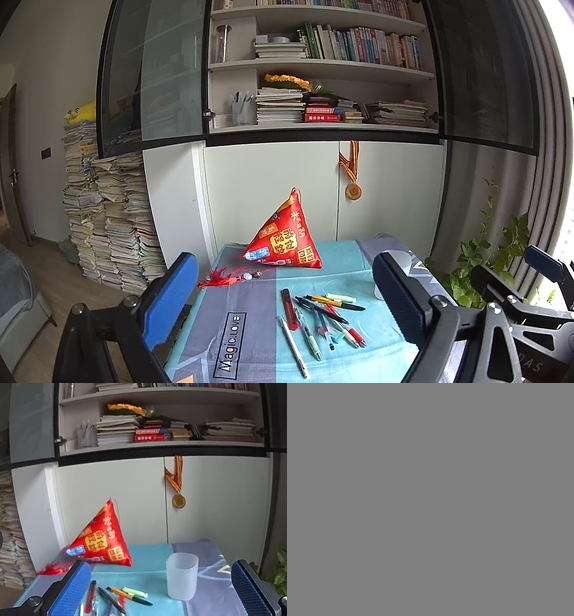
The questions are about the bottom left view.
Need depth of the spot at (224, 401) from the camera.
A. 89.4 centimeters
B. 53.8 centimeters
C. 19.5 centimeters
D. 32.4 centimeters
A.
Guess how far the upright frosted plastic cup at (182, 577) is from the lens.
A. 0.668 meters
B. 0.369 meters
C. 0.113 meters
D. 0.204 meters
B.
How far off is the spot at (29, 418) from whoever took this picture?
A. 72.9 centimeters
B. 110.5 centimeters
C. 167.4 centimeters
A.
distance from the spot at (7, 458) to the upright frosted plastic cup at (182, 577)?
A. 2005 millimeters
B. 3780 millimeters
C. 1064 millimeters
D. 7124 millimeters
C.
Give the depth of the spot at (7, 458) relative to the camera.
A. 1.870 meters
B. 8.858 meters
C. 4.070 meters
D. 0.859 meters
D.
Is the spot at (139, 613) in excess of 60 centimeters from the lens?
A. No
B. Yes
A.
